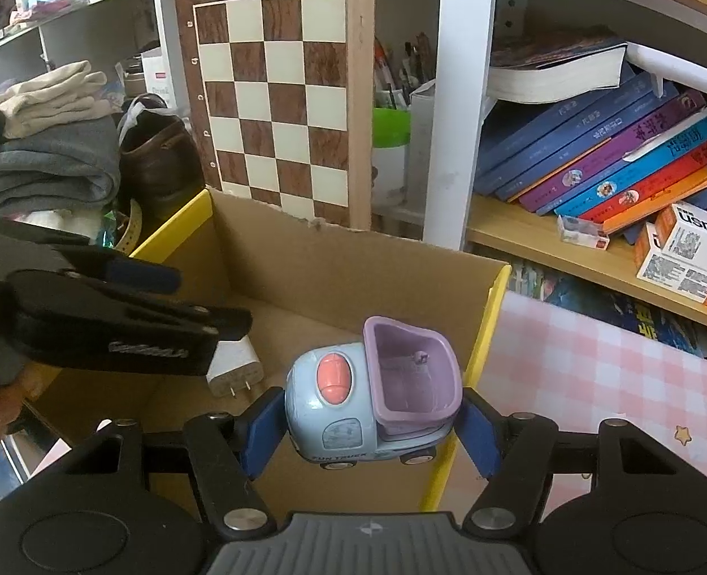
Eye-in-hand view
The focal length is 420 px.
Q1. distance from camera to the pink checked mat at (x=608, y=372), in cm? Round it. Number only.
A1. 33

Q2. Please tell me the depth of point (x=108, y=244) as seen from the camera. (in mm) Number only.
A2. 360

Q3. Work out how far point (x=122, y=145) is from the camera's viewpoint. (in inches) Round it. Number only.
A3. 15

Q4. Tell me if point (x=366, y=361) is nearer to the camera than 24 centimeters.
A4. yes

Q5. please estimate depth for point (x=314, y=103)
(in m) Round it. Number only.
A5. 0.26

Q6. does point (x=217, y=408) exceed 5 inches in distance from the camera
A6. yes

